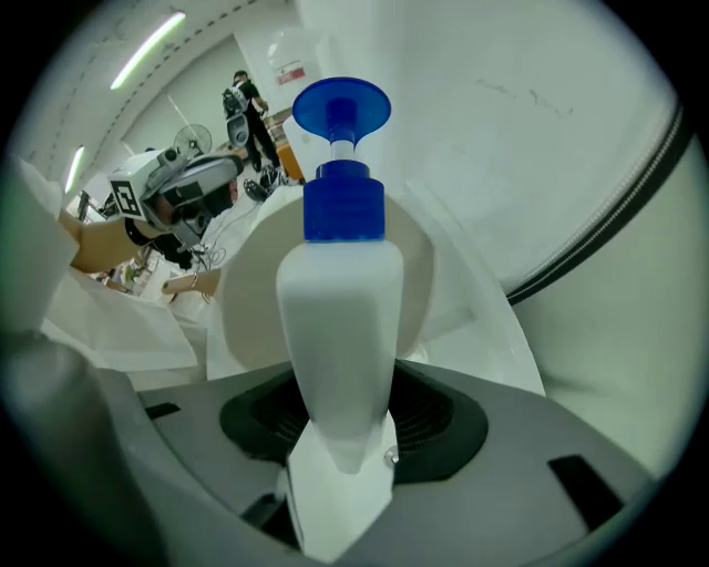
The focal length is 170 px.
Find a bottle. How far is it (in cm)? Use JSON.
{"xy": [338, 284], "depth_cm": 4.7}
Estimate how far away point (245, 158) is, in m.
2.599
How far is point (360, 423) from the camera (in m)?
0.071
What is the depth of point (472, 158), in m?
0.154
